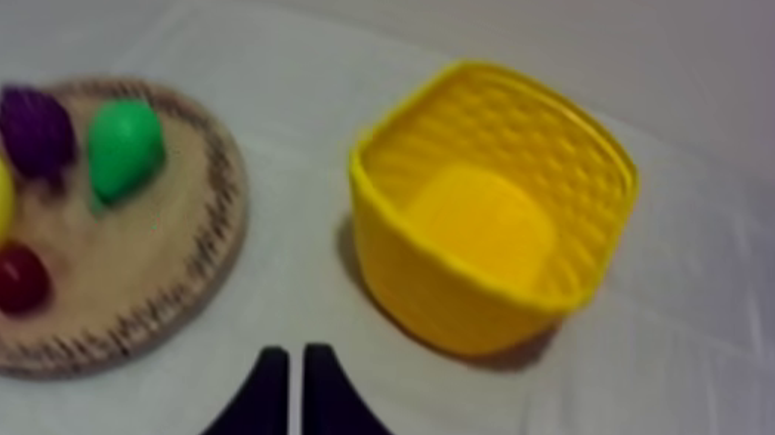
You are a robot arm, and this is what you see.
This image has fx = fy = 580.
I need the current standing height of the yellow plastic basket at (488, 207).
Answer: ~4 inches.
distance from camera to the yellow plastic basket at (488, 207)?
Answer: ~20 inches.
